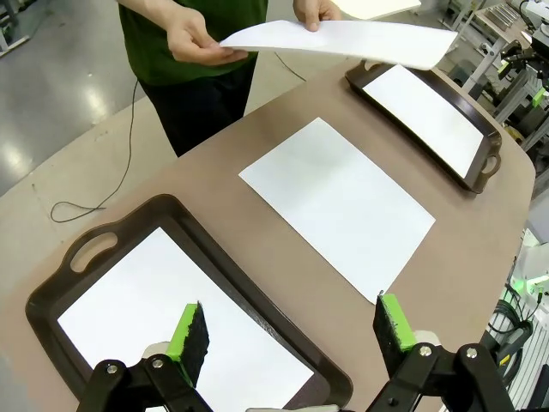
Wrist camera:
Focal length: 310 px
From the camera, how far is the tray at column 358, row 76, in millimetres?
About 644 millimetres from the camera.
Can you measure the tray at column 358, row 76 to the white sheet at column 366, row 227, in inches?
Just about 14.4 inches.
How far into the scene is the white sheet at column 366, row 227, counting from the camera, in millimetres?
Close to 490 millimetres.
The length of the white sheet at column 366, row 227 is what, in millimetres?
It measures roughly 293 millimetres.
